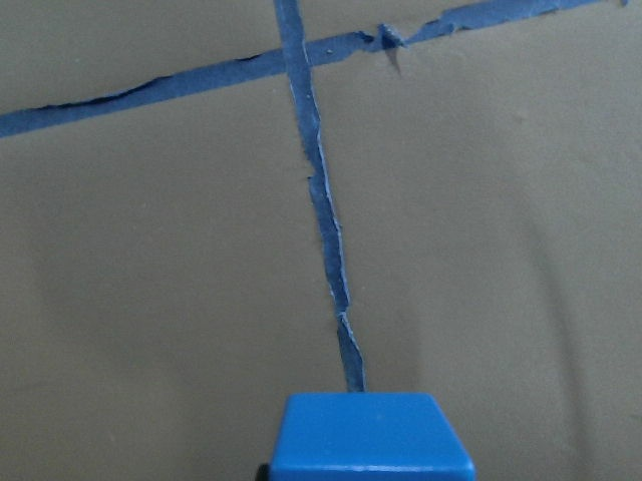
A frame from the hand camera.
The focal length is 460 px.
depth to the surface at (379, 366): 18.9 cm
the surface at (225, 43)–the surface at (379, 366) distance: 14.6 cm
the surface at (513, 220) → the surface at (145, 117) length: 15.5 cm
